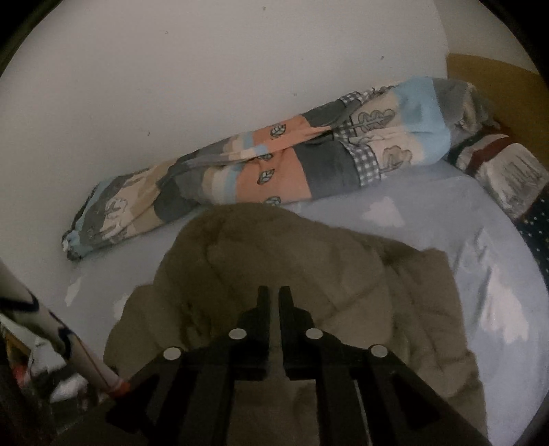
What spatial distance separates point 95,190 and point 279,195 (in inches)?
37.51

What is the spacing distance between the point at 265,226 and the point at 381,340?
167 millimetres

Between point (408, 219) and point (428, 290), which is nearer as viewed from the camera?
point (428, 290)

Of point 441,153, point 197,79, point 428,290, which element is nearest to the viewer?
point 428,290

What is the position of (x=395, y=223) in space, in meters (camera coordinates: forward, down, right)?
(0.358, -0.025, 0.241)

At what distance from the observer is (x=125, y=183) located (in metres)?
0.726

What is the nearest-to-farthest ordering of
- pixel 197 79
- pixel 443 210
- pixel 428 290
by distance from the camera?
pixel 428 290
pixel 443 210
pixel 197 79

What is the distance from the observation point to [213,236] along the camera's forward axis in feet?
0.796

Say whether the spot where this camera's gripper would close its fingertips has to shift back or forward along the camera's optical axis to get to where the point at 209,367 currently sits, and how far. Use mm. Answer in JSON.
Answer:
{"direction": "back", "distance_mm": 69}

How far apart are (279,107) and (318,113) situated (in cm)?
32.1

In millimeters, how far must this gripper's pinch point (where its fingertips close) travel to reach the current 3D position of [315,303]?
64

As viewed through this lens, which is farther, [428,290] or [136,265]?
[136,265]

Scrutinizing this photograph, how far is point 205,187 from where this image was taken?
0.507 meters

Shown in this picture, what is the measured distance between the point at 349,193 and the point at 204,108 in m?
0.736

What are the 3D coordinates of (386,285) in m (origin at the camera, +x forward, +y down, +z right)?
(0.197, 0.053, 0.122)

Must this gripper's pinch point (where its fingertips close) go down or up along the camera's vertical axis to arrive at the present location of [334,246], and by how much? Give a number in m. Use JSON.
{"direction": "up", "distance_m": 0.026}

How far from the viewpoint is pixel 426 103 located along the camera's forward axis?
1.124ft

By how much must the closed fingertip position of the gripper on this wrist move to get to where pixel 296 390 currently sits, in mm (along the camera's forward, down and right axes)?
(13, 93, 20)

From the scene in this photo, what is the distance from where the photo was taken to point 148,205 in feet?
1.791

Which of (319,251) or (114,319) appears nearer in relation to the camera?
(319,251)

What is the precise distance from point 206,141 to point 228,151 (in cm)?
41.5

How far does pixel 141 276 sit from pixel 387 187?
2.057 feet

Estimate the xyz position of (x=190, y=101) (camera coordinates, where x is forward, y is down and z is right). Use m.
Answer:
(0.749, -0.597, -0.357)

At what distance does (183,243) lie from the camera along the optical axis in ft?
0.802

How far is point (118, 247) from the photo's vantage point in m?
0.593

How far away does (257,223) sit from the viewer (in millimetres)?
239

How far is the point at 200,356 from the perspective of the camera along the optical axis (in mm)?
68
